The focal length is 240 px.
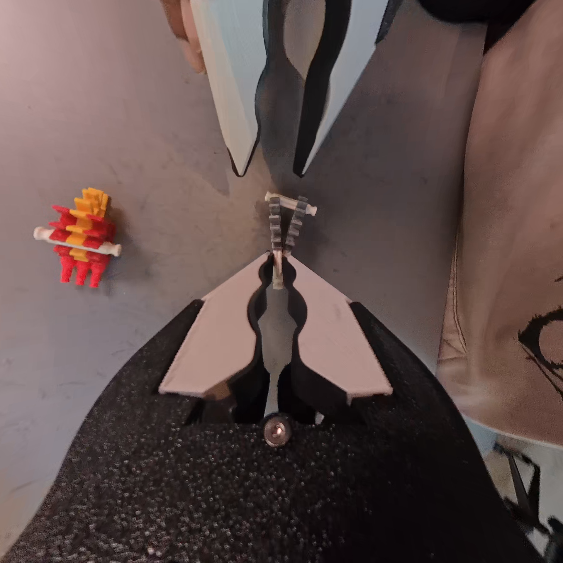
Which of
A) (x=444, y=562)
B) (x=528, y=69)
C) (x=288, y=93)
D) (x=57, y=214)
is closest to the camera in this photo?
(x=444, y=562)

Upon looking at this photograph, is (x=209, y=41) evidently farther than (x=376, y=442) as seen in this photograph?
Yes

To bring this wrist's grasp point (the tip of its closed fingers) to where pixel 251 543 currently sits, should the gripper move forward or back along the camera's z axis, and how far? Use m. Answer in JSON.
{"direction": "back", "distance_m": 0.115}

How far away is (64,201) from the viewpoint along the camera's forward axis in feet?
0.406

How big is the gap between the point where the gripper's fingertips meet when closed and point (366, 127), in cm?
12.8

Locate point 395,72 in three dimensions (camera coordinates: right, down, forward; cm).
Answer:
(9.0, -16.5, 18.6)

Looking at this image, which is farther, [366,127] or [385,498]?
[366,127]

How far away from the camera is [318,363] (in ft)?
0.235

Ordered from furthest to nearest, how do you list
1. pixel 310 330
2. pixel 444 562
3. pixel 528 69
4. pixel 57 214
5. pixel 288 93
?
pixel 528 69 → pixel 288 93 → pixel 57 214 → pixel 310 330 → pixel 444 562

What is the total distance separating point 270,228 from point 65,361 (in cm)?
14.2

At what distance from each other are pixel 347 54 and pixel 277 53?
0.255 feet

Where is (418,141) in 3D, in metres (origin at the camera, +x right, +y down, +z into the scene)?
(0.117, -0.120, 0.202)

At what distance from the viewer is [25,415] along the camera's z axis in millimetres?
127

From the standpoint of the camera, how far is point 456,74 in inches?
8.17

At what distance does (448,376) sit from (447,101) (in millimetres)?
260

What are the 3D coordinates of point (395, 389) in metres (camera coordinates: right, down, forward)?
(0.031, 0.030, 0.065)

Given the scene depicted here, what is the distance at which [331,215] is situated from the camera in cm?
18.1

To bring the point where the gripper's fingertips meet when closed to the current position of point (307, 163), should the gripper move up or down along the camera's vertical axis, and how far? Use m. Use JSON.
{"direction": "up", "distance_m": 0.054}

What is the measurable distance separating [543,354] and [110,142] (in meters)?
0.323

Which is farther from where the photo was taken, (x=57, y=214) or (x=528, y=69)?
(x=528, y=69)

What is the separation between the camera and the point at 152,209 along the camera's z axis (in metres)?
0.139

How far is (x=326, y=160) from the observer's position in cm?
17.4

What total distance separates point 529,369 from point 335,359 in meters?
0.219

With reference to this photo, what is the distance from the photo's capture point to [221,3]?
76 millimetres

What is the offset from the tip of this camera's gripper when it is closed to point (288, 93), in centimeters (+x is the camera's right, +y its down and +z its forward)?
(0.5, -11.2, 0.6)

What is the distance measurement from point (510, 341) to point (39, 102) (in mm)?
342

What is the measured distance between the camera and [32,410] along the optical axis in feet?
0.421
